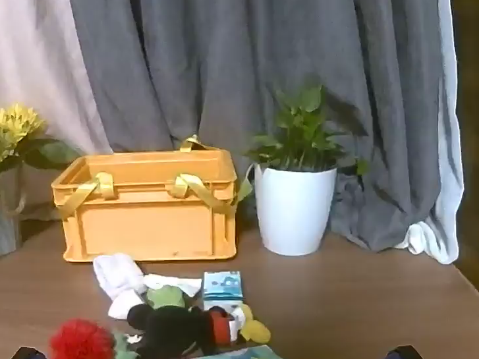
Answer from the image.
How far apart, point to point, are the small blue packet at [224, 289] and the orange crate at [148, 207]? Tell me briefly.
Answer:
Around 7.1 inches, point to point.
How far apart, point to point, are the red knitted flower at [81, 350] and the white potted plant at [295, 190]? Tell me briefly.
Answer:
Around 15.3 inches, point to point.
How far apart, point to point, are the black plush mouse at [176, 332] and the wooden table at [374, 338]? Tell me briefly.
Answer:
Around 9.9 inches, point to point.
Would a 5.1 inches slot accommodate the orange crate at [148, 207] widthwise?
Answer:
No.
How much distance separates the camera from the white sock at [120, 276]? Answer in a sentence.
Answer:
The depth is 22.0 inches.
